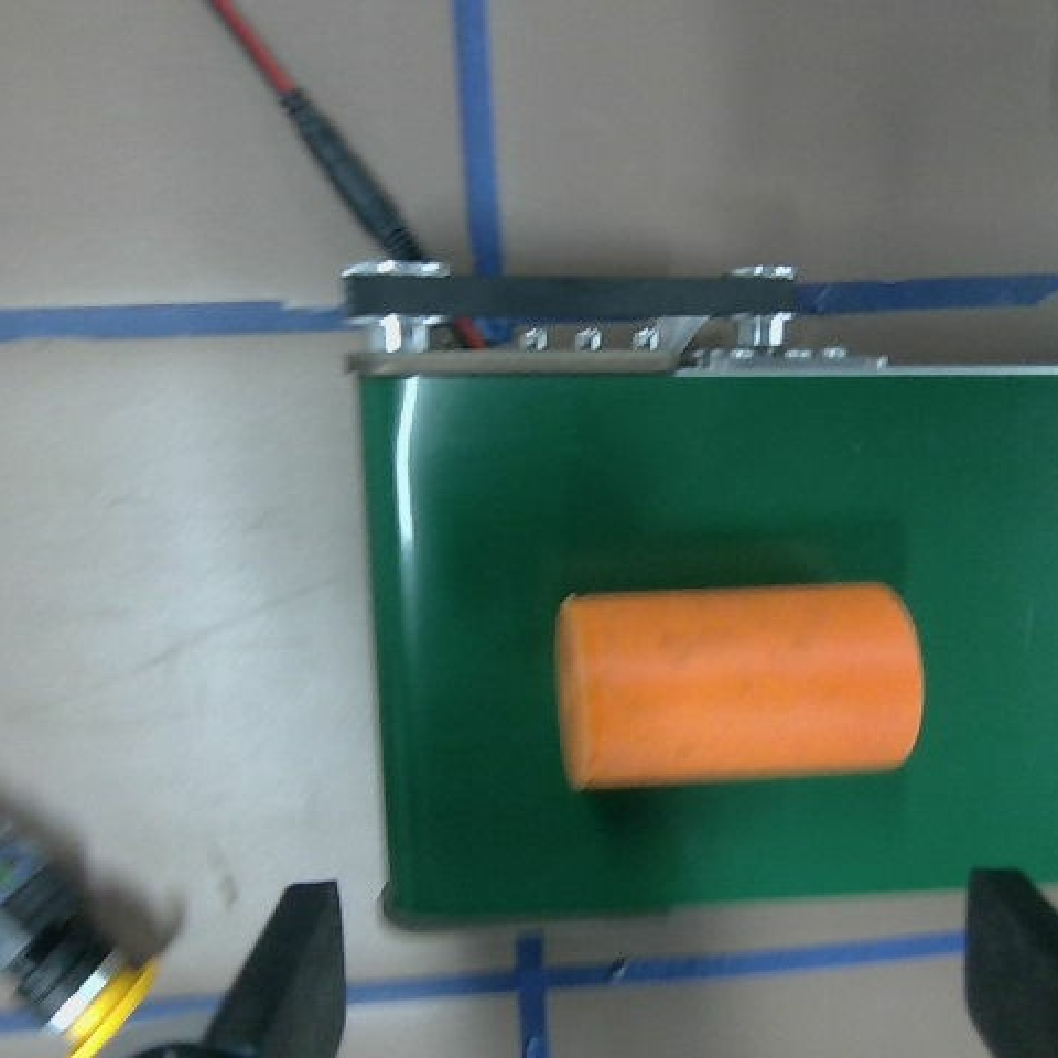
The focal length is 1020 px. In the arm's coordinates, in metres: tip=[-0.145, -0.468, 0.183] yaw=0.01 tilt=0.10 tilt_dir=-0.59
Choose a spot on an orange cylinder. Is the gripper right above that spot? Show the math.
Orange cylinder: at (719, 684)
Where the gripper would land: (597, 739)
Gap right in the image: about 0.027 m
Gap up in the image: about 0.011 m
Image right, in the arm's axes = (cos(yaw), sin(yaw)) = (cos(0.01), sin(0.01)) = (1.000, 0.010)
Image up, in the arm's axes = (-sin(yaw), cos(yaw)) = (-0.010, 1.000)
Move = gap right * image right + gap up * image up = 0.027 * (1.000, 0.010) + 0.011 * (-0.010, 1.000) = (0.027, 0.011) m
Target = tip + move = (-0.145, -0.468) + (0.027, 0.011) = (-0.118, -0.457) m
Distance to move = sqrt(0.027^2 + 0.011^2) = 0.029 m
Lined up (within 0.02 m)? 0.029 >= 0.02, so no
